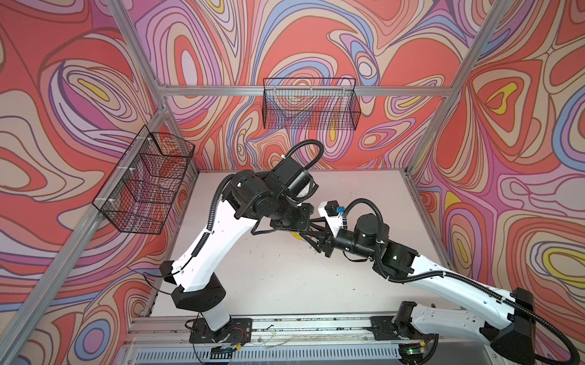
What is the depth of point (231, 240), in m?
0.41
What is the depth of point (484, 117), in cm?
78.9
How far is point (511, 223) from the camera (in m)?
0.68
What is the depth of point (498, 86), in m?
0.73
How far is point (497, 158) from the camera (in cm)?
73.6
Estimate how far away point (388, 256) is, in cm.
53.0
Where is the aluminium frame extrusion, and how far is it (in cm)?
(156, 78), 87.7 cm
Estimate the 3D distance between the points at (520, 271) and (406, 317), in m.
0.36
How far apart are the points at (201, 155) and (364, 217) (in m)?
0.97
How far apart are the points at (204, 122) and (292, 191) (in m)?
0.81
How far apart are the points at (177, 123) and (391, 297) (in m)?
1.17
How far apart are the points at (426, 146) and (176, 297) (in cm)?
122.5
